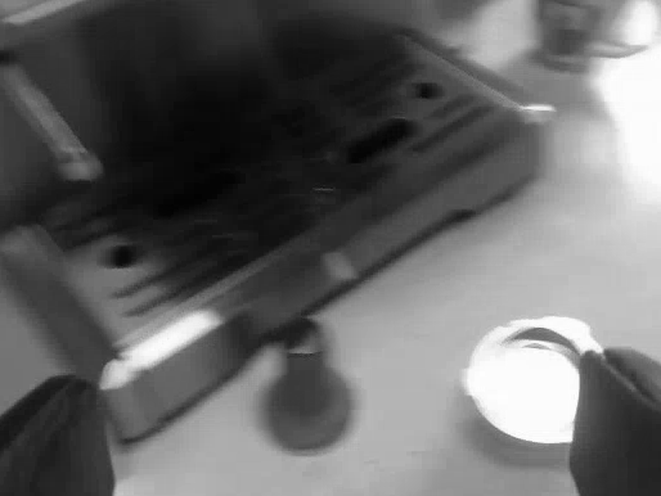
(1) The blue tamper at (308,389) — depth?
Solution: 0.377 m.
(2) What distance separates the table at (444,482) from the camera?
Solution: 0.387 m.
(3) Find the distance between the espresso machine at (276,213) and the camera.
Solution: 0.435 m.
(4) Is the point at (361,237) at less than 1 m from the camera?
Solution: Yes.
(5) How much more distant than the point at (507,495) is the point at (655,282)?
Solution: 0.086 m.
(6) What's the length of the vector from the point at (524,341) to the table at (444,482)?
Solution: 0.097 m.
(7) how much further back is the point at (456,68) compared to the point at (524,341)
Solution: 0.079 m.
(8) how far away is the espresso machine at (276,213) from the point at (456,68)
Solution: 0.172 m.
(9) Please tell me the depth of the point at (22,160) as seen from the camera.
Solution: 0.420 m.
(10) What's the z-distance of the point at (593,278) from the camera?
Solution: 0.473 m.
